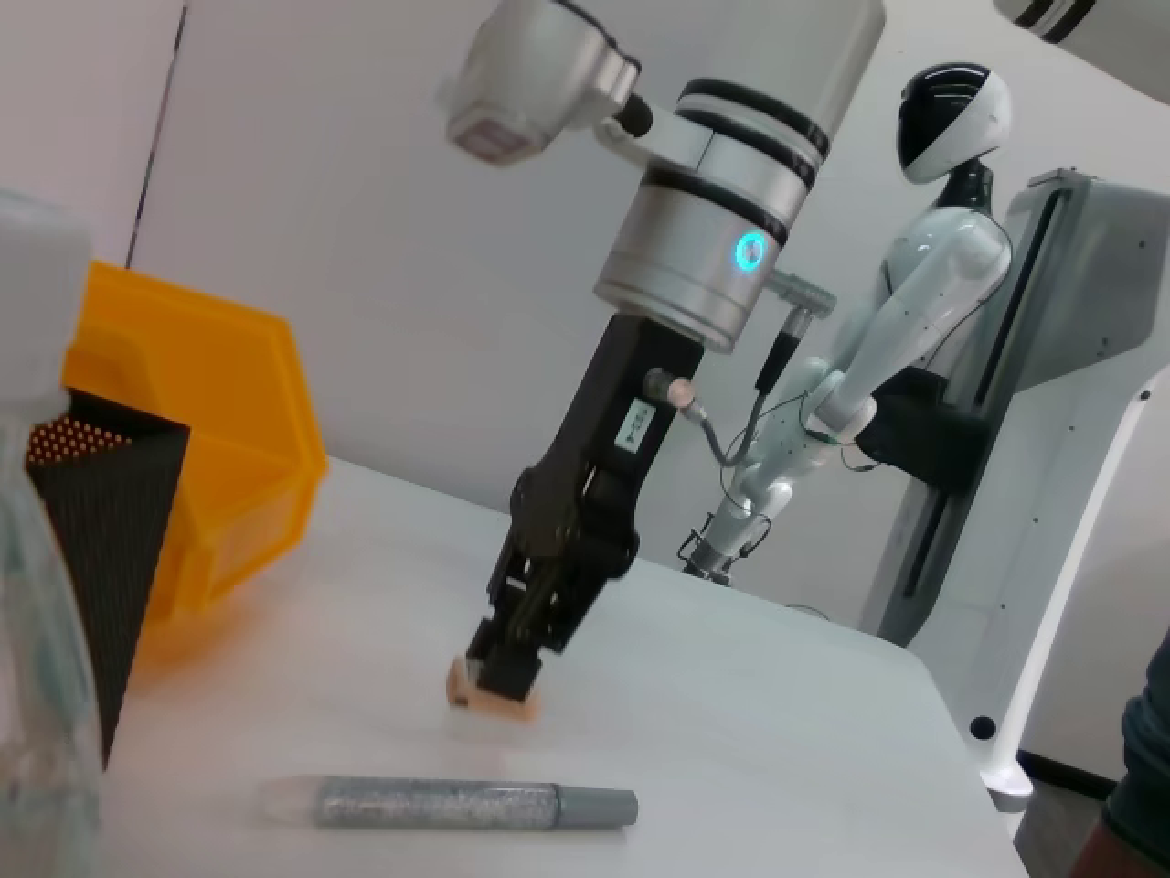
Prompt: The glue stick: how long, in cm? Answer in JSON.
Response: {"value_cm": 12.8}

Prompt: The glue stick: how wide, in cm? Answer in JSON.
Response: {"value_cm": 1.5}

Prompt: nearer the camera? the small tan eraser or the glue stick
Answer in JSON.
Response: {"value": "glue stick"}

